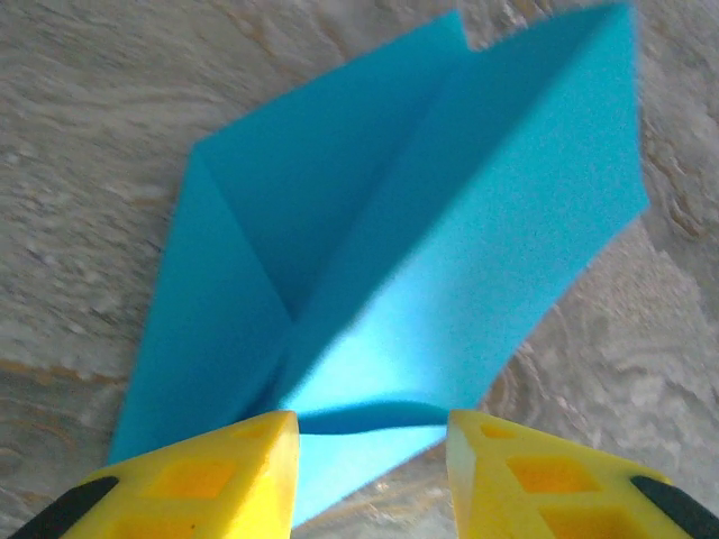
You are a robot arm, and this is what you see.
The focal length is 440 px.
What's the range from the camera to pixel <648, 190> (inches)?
7.5 in

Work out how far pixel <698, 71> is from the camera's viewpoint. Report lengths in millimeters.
196 mm

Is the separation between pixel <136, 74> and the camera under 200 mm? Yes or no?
Yes

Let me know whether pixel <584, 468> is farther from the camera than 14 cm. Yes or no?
No

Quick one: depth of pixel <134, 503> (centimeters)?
5.8 cm

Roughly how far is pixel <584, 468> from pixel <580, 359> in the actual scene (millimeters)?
133 mm

